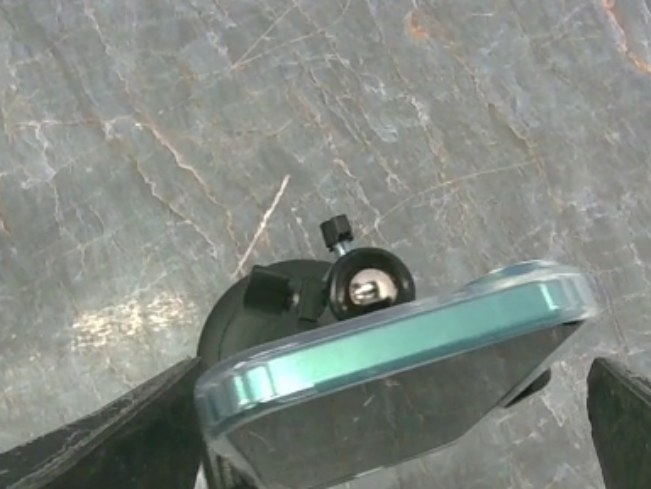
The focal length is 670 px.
Input: Estimate the camera's range to the spot at pixel 185,124. In cm, please.
Output: 39.3
Input: depth from camera for the spot at pixel 617,175
In cm, please.
Output: 42.1
Input: Tell me if the spot at pixel 151,165 is nearer to the camera than 70 cm. Reply YES or NO.
Output: YES
